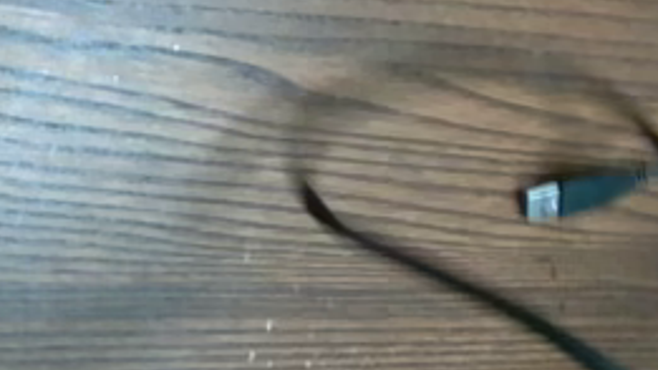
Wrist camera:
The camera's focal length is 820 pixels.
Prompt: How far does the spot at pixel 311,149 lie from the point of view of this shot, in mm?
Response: Looks like 257 millimetres.

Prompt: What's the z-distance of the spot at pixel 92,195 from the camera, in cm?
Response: Roughly 22.5 centimetres from the viewpoint.

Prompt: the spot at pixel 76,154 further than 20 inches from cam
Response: No

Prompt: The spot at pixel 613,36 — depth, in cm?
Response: Roughly 31.9 centimetres from the viewpoint.

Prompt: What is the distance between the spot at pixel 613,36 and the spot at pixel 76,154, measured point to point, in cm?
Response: Approximately 20.8 centimetres.

